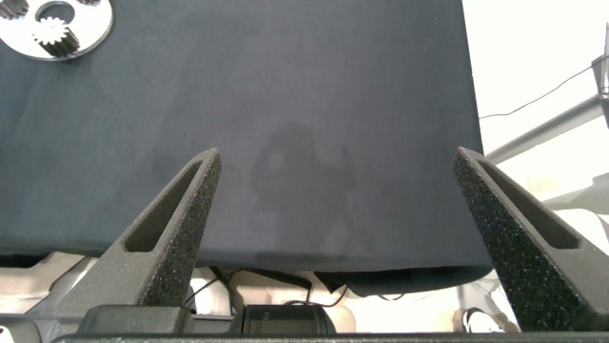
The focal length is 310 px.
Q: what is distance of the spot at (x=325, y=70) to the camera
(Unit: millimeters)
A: 441 mm
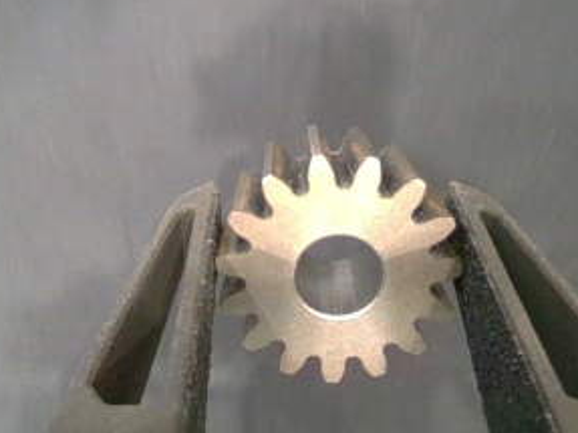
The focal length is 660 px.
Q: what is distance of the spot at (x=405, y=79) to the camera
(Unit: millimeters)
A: 200 mm
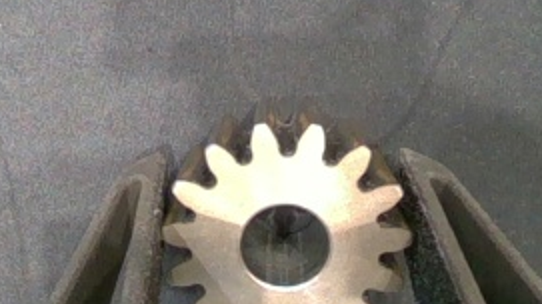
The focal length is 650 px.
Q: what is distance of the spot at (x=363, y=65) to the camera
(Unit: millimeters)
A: 125 mm
